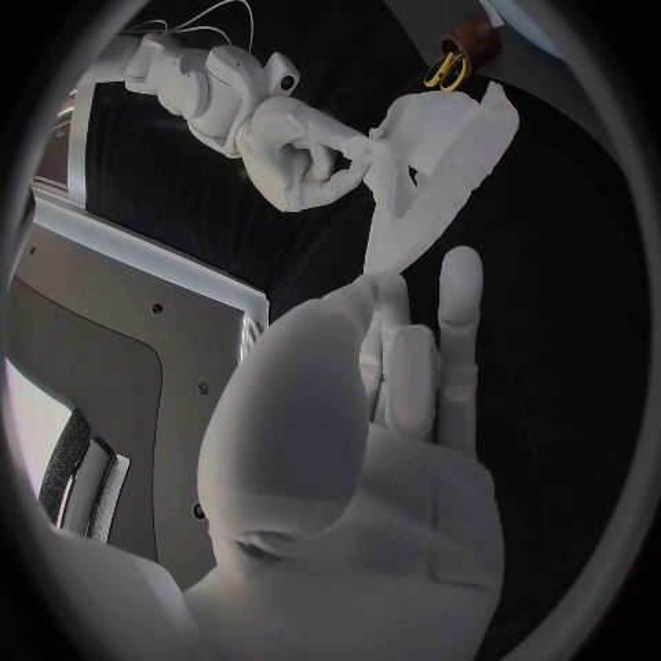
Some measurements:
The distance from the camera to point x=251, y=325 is one hundred thirty-four centimetres.
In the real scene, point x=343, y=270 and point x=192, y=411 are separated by one hundred six centimetres, point to point.
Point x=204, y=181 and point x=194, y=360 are eighty-eight centimetres apart.
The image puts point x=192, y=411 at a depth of eighty-seven centimetres.
